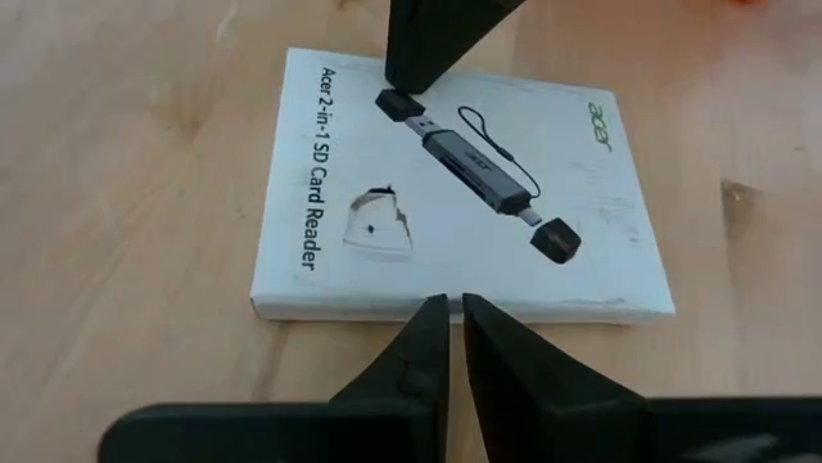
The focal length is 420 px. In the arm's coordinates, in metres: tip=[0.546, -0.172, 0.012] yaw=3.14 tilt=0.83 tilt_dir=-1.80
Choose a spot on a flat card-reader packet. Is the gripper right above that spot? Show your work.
Flat card-reader packet: pixel (387, 169)
Spot straight below the gripper: (445, 314)
Error right in the picture ≈ -0.019 m
Error up in the picture ≈ 0.037 m
Picture right, in the arm's axes = (cos(yaw), sin(yaw)) = (cos(3.14), sin(3.14)) = (-1.000, 0.002)
Picture up, in the arm's axes = (-sin(yaw), cos(yaw)) = (-0.002, -1.000)
Move = error right × picture right + error up × picture up = -0.019 × (-1.000, 0.002) + 0.037 × (-0.002, -1.000) = (0.019, -0.037) m
Goal = tip + move = (0.546, -0.172) + (0.019, -0.037) = (0.565, -0.209) m
Distance to move = √(0.019² + (-0.037)²) = 0.042 m
Lined up (within 0.02 m)? 0.042 ≥ 0.02, so no
